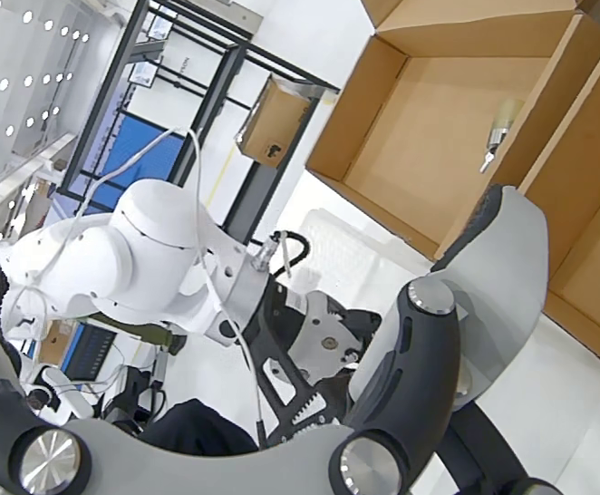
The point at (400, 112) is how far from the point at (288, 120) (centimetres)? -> 88.3 centimeters
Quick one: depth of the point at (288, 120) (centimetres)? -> 140.8 centimeters
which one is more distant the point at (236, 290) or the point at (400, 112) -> the point at (400, 112)
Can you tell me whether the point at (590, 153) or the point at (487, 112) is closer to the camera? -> the point at (590, 153)
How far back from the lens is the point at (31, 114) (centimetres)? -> 518.0 centimeters
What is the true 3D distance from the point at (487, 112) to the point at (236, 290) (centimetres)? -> 31.7 centimeters
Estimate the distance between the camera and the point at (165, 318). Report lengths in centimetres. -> 36.2 centimeters
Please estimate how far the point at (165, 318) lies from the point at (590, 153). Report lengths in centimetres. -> 33.7 centimeters
